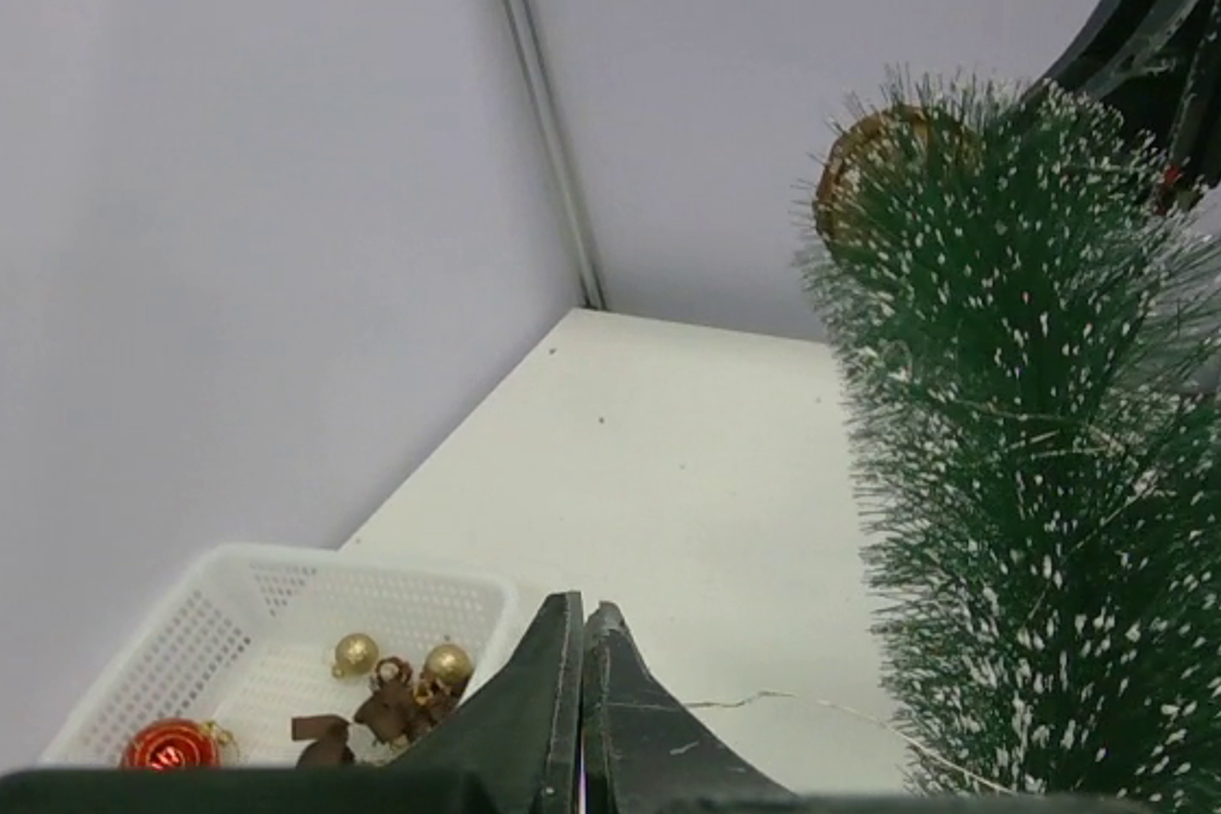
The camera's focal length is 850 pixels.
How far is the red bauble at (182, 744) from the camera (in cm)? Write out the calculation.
Real span ~ 7.2 cm
Endpoints: (129, 744), (218, 744)
Span in pixels = 218 - 129 = 89 px
Distance from the camera = focal length * real span / span in pixels = 850 * 7.2 / 89 = 68.8 cm
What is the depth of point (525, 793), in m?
0.069
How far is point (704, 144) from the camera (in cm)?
94.4
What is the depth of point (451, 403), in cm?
102.7
